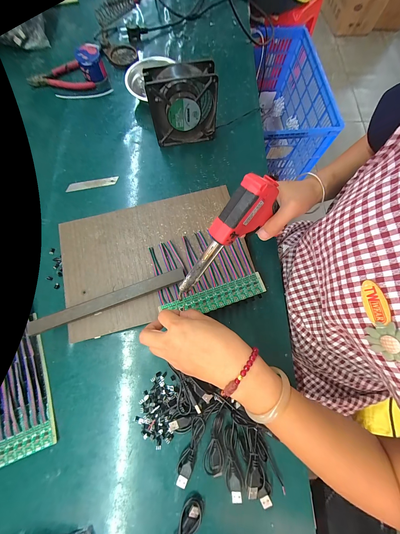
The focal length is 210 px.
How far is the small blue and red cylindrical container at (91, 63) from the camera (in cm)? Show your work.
Opposite edges: (84, 43), (96, 82)
Physical span ≈ 9.3 cm
Span in the image = √((96 − 84)² + (82 − 43)²) = 41 px
Depth = focal length × physical span / span in the image = 210 × 9.3 / 41 = 47.6 cm
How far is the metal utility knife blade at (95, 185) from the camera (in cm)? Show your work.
Opposite edges: (66, 188), (117, 180)
Physical span ≈ 10.3 cm
Span in the image = √((117 − 66)² + (188 − 180)²) = 52 px
Depth = focal length × physical span / span in the image = 210 × 10.3 / 52 = 41.6 cm
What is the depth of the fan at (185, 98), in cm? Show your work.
Opposite edges: (178, 62), (178, 145)
Physical span ≈ 15.6 cm
Span in the image = 145 − 62 = 83 px
Depth = focal length × physical span / span in the image = 210 × 15.6 / 83 = 39.5 cm
